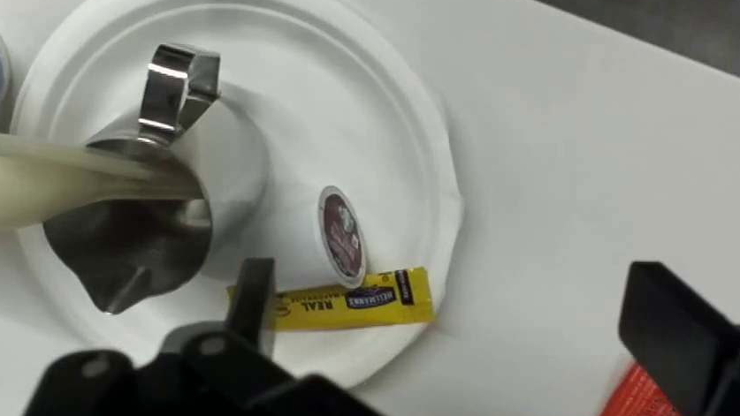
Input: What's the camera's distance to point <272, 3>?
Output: About 11.3 inches.
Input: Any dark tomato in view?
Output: Nope.
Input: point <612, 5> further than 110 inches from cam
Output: Nope.
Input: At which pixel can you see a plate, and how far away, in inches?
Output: <366, 100>, 12.1 inches
